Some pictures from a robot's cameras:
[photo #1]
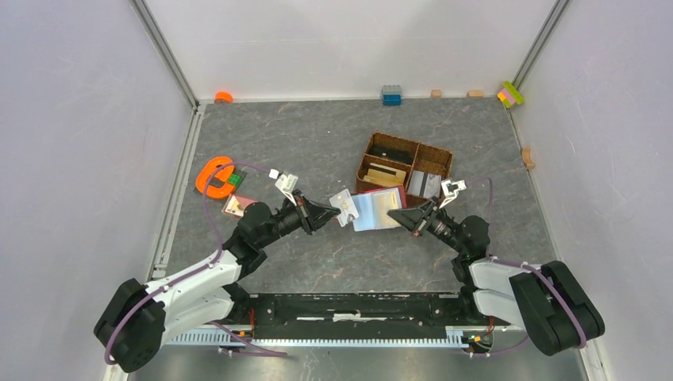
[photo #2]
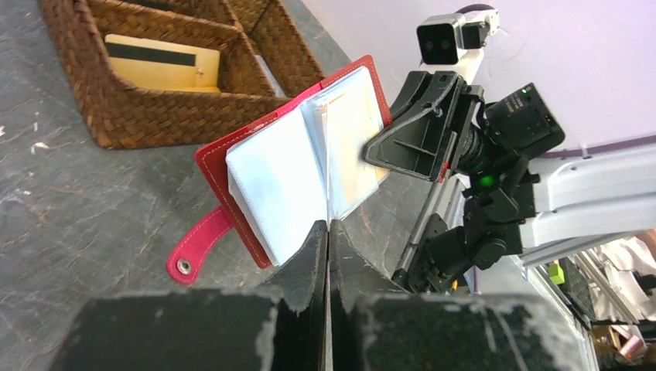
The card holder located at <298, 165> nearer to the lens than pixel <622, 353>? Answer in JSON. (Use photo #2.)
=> {"result": true}
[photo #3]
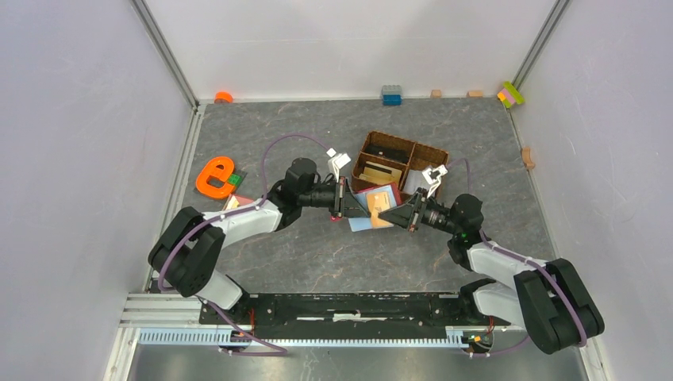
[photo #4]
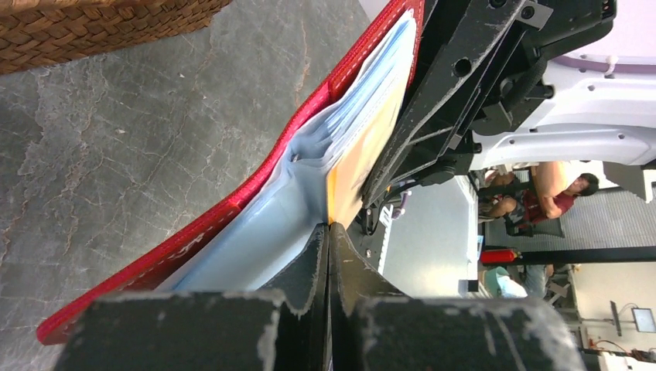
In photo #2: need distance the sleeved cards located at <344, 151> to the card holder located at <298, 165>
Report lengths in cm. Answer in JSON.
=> {"result_cm": 4.3}
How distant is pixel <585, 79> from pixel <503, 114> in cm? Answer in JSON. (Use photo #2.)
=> {"result_cm": 39.3}
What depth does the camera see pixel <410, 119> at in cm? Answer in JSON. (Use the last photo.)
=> {"result_cm": 15.9}
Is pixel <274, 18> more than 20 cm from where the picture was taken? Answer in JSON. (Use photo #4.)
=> {"result": true}
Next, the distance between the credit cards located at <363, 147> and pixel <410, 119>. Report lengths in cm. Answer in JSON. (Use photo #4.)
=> {"result_cm": 3.6}
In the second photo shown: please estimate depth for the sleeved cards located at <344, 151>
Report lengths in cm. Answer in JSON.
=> {"result_cm": 25.2}
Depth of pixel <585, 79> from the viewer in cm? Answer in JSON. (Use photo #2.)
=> {"result_cm": 59.1}
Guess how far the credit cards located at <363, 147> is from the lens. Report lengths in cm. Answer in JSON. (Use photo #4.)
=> {"result_cm": 13.7}
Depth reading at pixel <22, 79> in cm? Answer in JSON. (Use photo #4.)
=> {"result_cm": 18.8}
